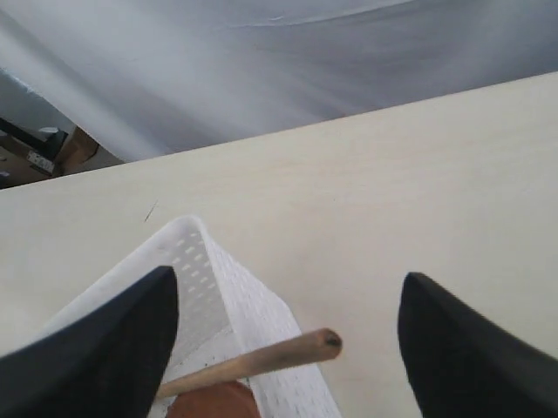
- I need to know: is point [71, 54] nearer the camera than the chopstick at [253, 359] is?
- No.
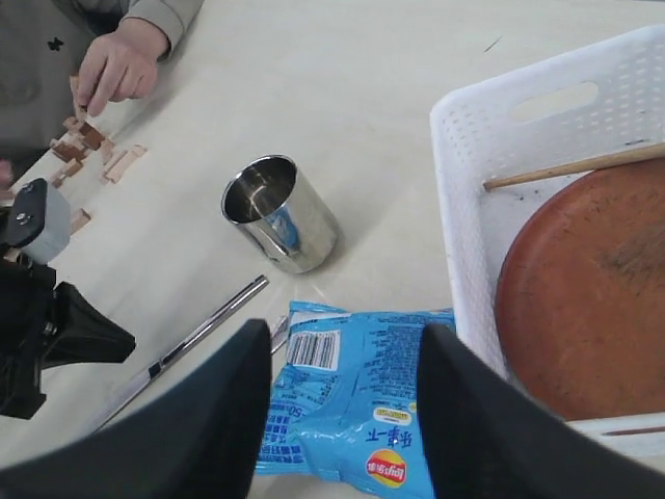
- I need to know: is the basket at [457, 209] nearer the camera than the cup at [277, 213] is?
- Yes.
